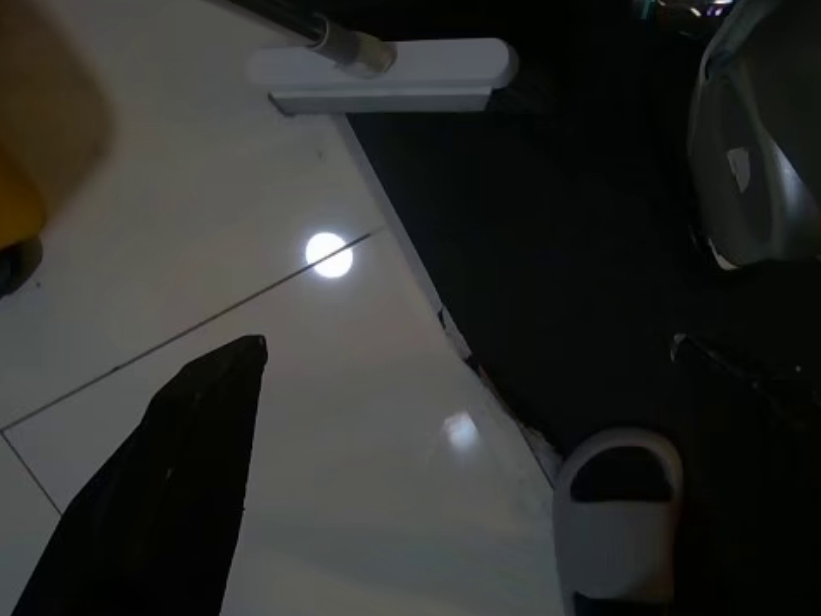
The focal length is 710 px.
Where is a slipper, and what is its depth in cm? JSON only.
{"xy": [619, 485], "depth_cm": 60.2}
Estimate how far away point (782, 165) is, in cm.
19.3
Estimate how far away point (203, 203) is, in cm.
65.9
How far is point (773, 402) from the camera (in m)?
0.08
